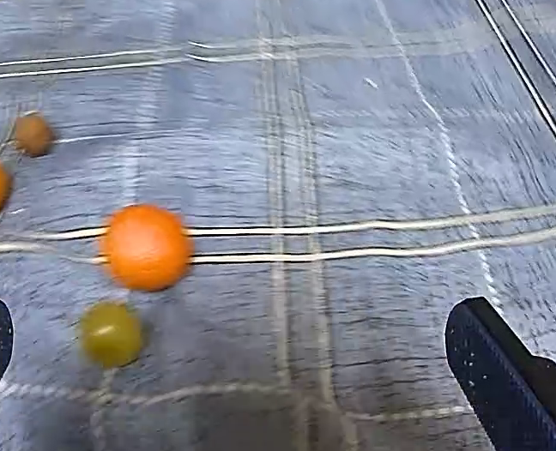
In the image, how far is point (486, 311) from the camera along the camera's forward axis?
10.2cm

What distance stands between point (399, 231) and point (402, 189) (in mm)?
24

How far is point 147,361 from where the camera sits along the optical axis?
18.8 cm

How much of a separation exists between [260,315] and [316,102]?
0.435 ft

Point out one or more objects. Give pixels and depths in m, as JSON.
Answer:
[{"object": "green round fruit", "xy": [110, 333], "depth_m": 0.179}, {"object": "blue checked cloth", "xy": [408, 156], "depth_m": 0.253}, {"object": "brown kiwi-like fruit", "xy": [33, 135], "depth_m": 0.249}]

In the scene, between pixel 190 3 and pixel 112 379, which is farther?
pixel 190 3

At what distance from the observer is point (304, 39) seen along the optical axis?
0.323 metres

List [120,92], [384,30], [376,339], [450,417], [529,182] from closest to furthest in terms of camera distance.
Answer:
[450,417] → [376,339] → [529,182] → [120,92] → [384,30]

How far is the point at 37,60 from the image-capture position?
318mm

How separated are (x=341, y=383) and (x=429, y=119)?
15.2cm

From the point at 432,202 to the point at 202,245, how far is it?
10.5 centimetres

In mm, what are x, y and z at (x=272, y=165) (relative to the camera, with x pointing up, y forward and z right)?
(29, 253, -3)

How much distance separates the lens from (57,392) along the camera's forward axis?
178 millimetres

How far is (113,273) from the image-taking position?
0.195 meters

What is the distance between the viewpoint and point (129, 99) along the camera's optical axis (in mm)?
288

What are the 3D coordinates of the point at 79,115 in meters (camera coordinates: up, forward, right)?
(0.061, 0.280, -0.113)

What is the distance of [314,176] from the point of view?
9.75 inches

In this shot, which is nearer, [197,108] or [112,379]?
[112,379]
